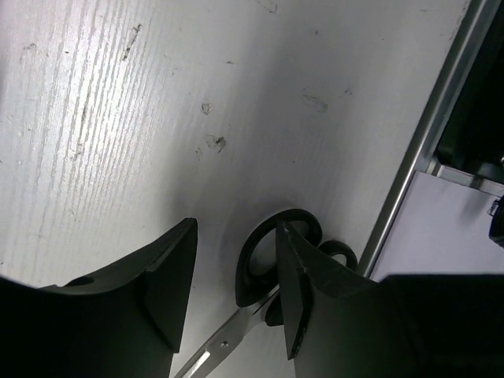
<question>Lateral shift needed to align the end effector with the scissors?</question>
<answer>1cm to the right</answer>
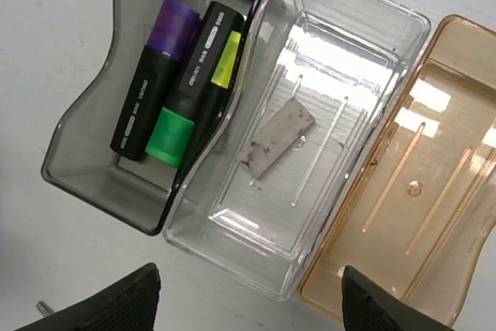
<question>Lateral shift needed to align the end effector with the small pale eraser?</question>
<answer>2cm to the right</answer>
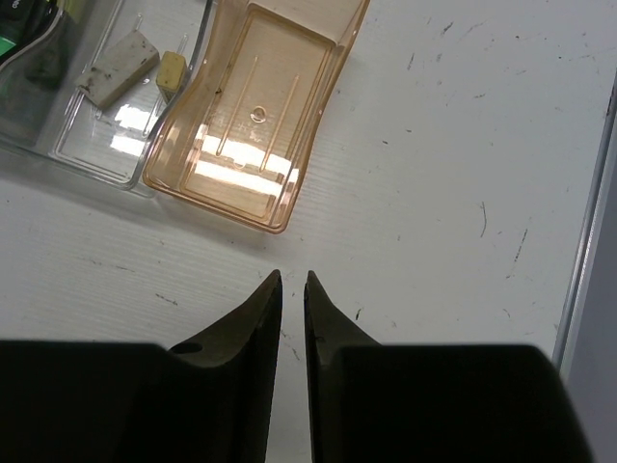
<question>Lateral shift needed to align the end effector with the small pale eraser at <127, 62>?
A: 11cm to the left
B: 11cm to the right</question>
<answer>A: 11cm to the left</answer>
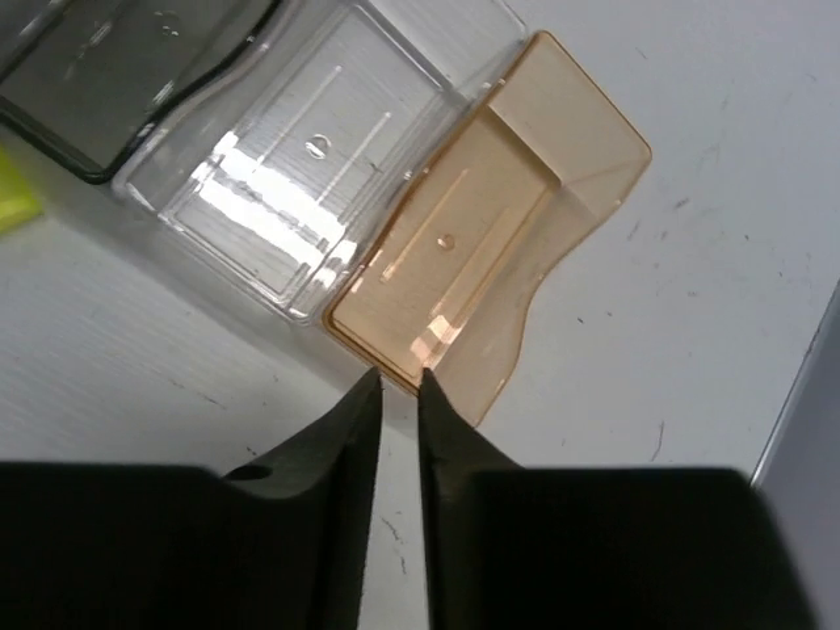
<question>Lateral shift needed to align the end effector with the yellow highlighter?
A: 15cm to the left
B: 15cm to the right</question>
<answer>A: 15cm to the left</answer>
